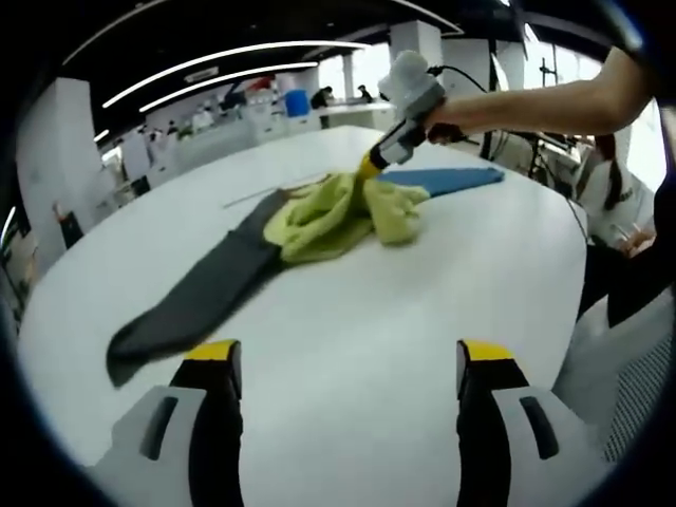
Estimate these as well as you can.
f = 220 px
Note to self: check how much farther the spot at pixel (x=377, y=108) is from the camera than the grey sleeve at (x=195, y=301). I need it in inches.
89.6 inches
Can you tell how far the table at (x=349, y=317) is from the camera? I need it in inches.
8.2 inches
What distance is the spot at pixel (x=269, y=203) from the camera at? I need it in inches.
15.2 inches
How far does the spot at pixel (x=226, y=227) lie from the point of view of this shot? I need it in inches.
13.9 inches
